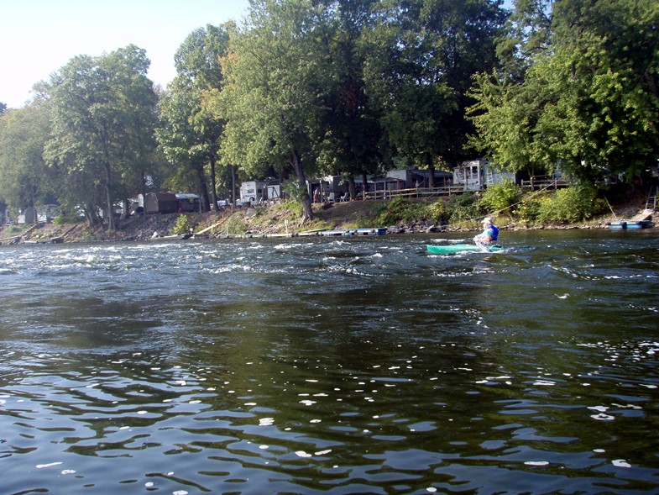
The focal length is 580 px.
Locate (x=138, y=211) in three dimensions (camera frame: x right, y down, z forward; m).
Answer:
(-25.69, -4.87, 77.75)

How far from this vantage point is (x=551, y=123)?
3984 centimetres

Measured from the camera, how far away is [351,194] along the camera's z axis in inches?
2327

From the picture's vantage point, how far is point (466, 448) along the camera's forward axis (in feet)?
18.5

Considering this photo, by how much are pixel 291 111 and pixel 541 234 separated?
2438 cm

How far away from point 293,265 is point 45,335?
41.5ft

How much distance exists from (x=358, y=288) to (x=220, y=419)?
1053cm

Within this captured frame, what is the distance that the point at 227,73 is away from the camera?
192 feet

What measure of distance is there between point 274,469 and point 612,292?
37.2 ft

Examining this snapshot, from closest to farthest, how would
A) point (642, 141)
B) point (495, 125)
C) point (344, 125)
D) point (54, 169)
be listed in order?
point (642, 141), point (495, 125), point (344, 125), point (54, 169)

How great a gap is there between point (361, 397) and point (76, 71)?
70150 mm

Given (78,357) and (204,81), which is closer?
(78,357)

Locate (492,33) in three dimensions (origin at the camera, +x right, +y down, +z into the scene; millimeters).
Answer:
(14730, -19362, 52156)

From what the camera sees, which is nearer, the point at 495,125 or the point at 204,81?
the point at 495,125

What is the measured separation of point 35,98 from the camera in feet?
259

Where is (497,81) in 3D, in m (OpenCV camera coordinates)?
(13.85, -13.64, 47.56)

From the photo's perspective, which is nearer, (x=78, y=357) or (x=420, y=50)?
(x=78, y=357)

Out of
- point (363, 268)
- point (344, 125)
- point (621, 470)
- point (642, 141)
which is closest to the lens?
point (621, 470)

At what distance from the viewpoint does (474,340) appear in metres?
9.93

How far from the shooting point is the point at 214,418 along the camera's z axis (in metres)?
6.70

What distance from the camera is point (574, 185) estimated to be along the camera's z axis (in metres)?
41.1

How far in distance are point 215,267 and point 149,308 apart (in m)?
9.46

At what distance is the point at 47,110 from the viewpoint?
241 ft
